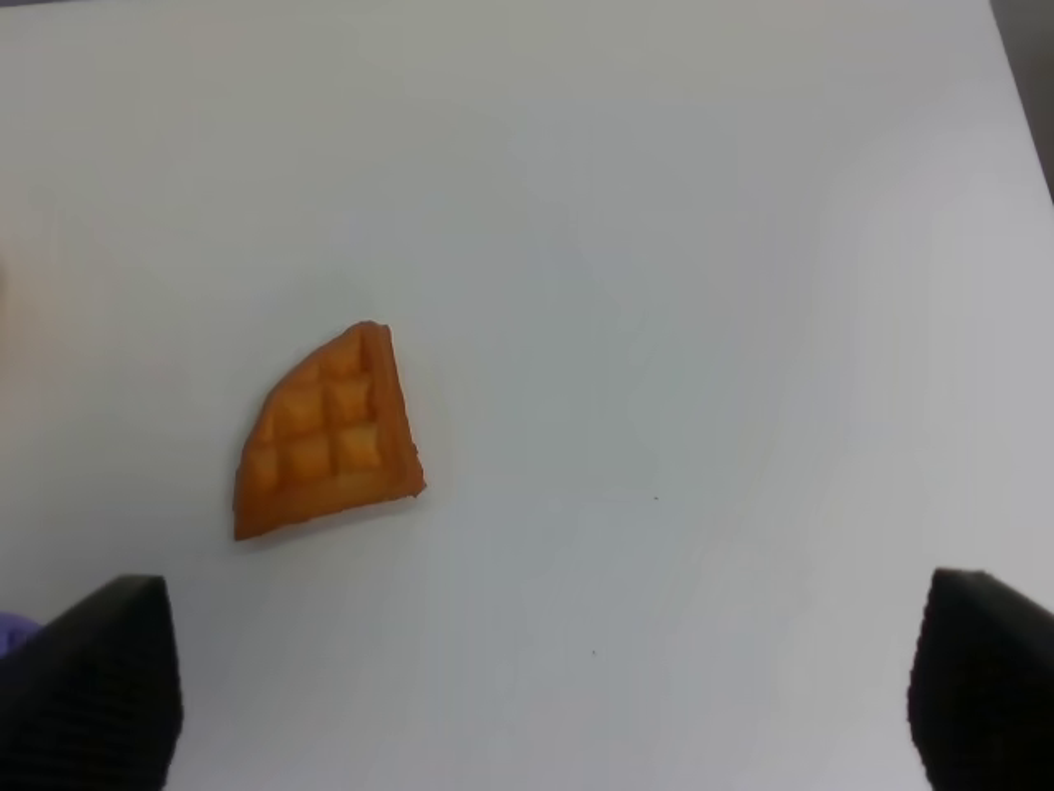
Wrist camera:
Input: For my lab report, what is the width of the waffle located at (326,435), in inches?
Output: My estimate is 3 inches.
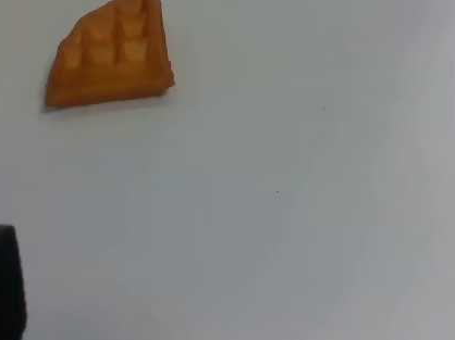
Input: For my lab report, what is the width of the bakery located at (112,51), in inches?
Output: My estimate is 3 inches.
